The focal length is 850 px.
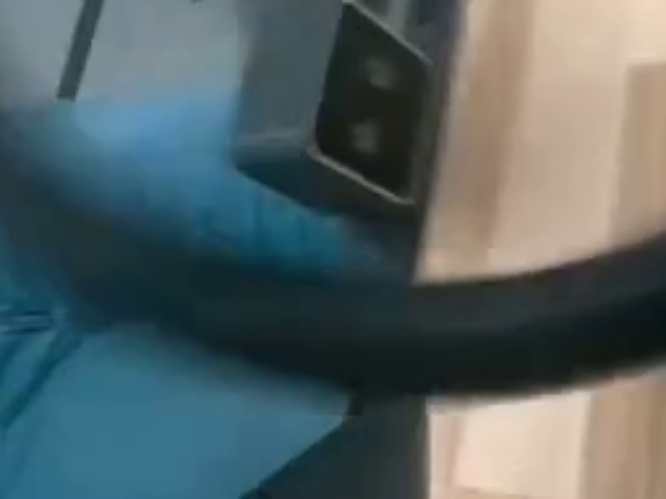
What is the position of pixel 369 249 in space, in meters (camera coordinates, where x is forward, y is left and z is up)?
(0.236, -0.011, 0.000)

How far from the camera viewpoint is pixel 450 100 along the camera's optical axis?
0.235m

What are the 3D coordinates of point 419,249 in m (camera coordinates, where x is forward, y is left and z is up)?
(0.227, -0.024, 0.000)

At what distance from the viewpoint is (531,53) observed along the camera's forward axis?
223 mm

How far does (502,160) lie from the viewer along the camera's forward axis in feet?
0.722

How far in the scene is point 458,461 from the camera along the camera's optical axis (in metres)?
0.204

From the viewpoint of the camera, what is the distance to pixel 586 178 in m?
0.204

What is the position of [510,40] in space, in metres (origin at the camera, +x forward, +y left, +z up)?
(0.229, -0.049, 0.058)

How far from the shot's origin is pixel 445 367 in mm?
98

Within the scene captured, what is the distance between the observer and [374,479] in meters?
0.076

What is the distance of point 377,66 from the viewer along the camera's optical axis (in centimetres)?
20.7

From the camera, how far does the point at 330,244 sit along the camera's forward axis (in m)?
0.248
